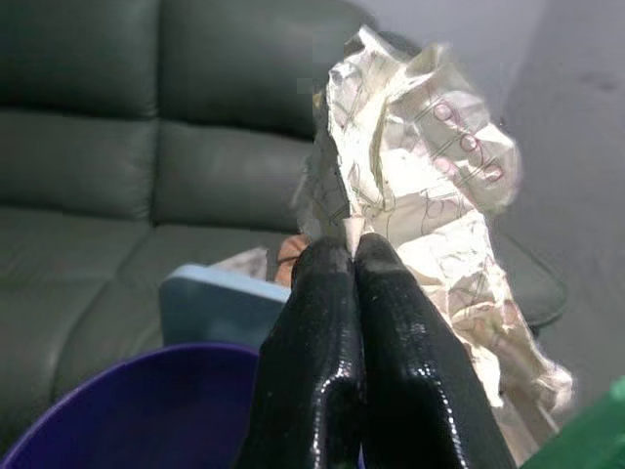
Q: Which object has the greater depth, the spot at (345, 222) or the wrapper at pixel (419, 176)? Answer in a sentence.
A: In this photo, of the spot at (345, 222) and the wrapper at pixel (419, 176), the more distant one is the wrapper at pixel (419, 176).
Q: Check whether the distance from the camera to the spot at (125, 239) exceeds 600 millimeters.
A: Yes.
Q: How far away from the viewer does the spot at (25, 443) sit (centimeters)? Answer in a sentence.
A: The spot at (25, 443) is at a depth of 32.4 centimeters.
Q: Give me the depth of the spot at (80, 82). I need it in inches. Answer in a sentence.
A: In camera coordinates, the spot at (80, 82) has a depth of 34.9 inches.
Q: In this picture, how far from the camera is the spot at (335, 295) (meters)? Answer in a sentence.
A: The camera is separated from the spot at (335, 295) by 0.067 meters.
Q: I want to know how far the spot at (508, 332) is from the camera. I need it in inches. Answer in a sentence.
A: The camera is separated from the spot at (508, 332) by 5.3 inches.
